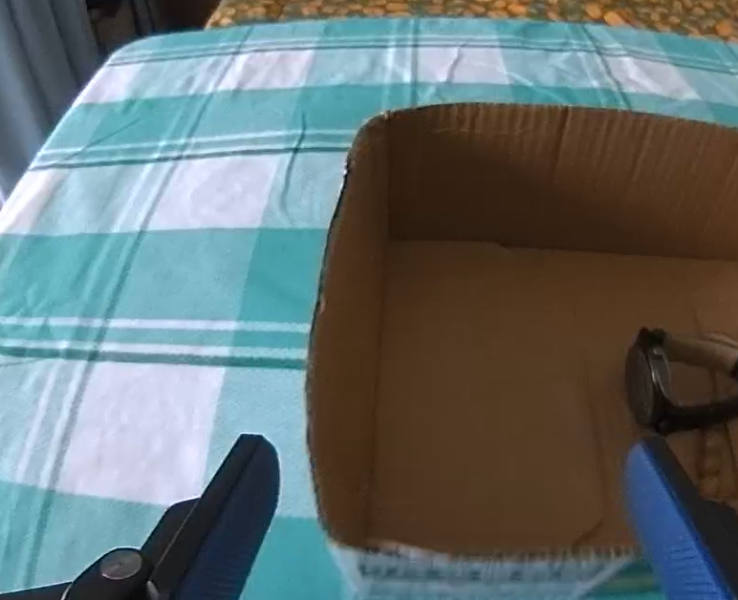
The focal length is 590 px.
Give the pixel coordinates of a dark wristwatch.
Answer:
(683,379)

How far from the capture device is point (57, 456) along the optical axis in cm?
26.0

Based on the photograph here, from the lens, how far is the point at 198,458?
260mm

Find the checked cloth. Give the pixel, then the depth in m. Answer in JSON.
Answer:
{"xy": [119, 252], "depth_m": 0.350}

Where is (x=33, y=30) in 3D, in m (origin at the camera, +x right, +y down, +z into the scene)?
(-0.956, -0.728, 1.324)

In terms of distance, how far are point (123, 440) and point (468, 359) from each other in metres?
0.17

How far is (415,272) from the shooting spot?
31.6cm

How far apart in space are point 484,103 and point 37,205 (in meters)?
0.33

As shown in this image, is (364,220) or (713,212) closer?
(364,220)

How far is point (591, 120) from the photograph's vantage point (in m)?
0.26

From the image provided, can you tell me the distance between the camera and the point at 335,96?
0.45 m

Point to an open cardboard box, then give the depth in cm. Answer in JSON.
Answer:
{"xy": [350, 270], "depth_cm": 24.1}

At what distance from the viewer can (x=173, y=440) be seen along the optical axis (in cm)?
26.6

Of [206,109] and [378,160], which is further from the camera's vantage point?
[206,109]

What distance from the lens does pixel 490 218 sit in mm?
312

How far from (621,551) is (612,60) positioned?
18.82 inches

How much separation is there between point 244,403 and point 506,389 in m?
0.12

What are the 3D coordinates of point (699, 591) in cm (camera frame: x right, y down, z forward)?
(4.7, 4.4, 7.0)

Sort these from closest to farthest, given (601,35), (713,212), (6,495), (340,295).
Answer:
1. (340,295)
2. (6,495)
3. (713,212)
4. (601,35)

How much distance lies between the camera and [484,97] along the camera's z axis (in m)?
0.44
